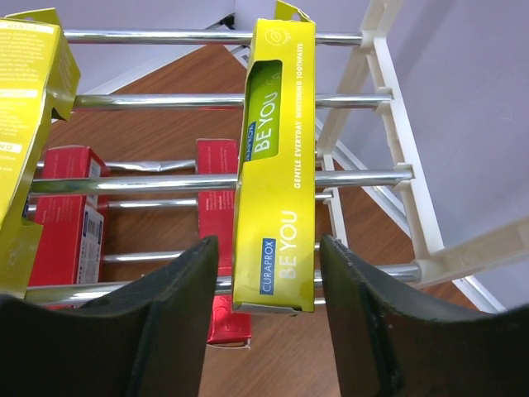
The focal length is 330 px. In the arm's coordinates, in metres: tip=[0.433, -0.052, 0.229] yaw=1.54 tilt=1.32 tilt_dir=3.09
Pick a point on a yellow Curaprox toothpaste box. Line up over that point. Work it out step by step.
Yellow Curaprox toothpaste box: at (274, 196)
Where the gripper would land: (268, 242)
Offset right in the image ≈ 0.002 m
Offset up in the image ≈ 0.016 m
Image right, in the arm's axes = (cos(yaw), sin(yaw)) = (cos(1.54), sin(1.54)) = (0.031, 1.000)
Image up, in the arm's axes = (-sin(yaw), cos(yaw)) = (-1.000, 0.031)
Move = offset right * image right + offset up * image up = 0.002 * (0.031, 1.000) + 0.016 * (-1.000, 0.031) = (-0.016, 0.002) m
New position = tip + move = (0.433, -0.052) + (-0.016, 0.002) = (0.417, -0.050) m
Length of the move = sqrt((-0.016)^2 + 0.002^2) = 0.016 m
Lined up before moving (within 0.02 m)? 0.016 < 0.02, so yes
